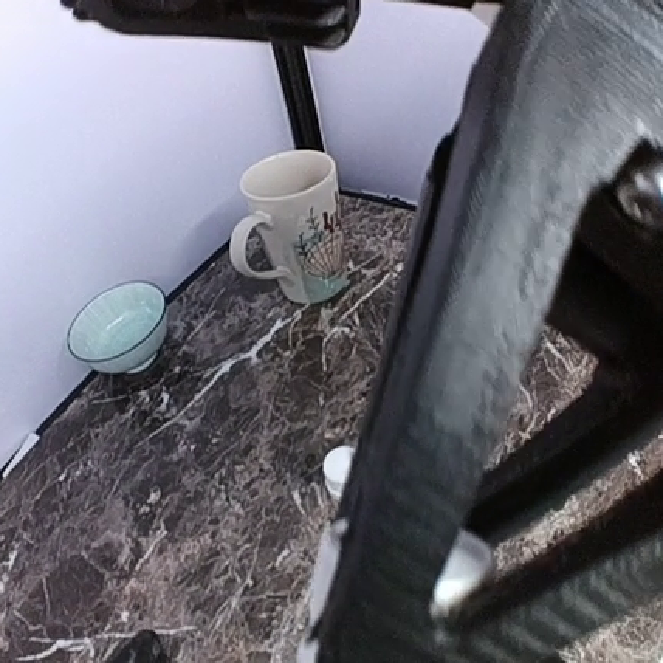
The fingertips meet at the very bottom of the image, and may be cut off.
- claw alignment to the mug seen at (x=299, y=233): 2.4 cm left / 1.1 cm up
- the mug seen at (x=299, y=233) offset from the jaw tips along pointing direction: 42.8 cm
